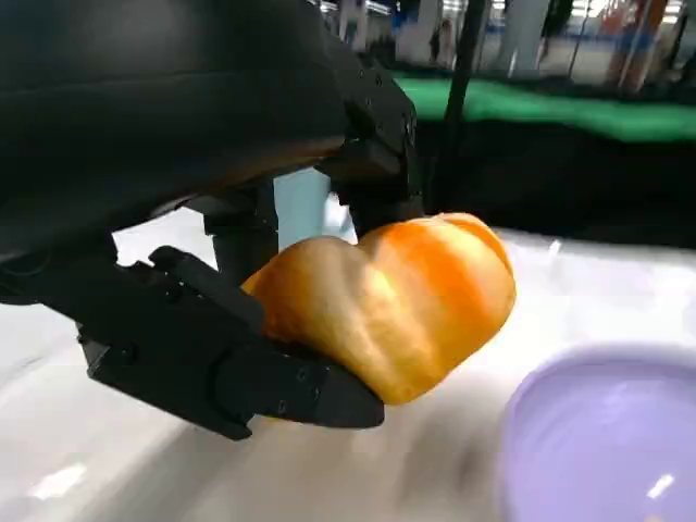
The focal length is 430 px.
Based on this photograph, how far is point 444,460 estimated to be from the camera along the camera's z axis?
184mm

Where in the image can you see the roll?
(397,300)

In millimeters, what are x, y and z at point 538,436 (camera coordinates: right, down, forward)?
(80, 76, 184)

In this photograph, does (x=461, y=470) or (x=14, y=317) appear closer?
(x=461, y=470)

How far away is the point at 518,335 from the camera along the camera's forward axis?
281 mm

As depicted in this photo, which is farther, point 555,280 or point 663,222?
point 663,222

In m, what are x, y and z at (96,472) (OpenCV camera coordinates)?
(-0.097, 0.080, 0.160)

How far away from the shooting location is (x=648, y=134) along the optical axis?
23.28 inches

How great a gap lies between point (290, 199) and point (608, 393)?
22.5 cm

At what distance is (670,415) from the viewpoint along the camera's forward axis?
204 millimetres

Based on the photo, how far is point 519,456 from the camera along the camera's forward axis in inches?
6.80

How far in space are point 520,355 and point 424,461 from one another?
11.1 centimetres

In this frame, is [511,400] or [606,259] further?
[606,259]

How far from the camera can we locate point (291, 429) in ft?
0.625

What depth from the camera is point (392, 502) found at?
6.43 inches

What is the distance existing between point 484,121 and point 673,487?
56.3cm

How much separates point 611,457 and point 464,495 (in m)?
0.070

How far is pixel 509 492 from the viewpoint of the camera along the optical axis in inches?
6.11
